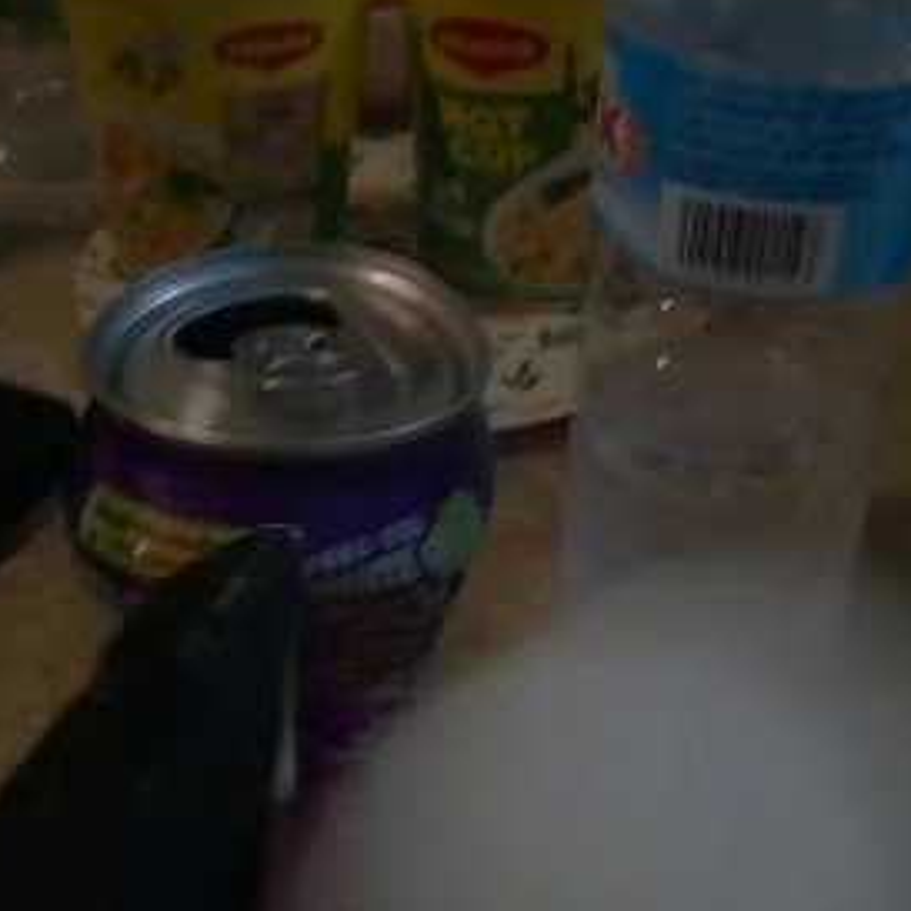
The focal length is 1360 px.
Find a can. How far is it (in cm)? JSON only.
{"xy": [285, 465], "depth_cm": 15.9}
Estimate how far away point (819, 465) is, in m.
0.248
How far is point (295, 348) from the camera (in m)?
0.176
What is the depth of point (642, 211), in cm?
22.2
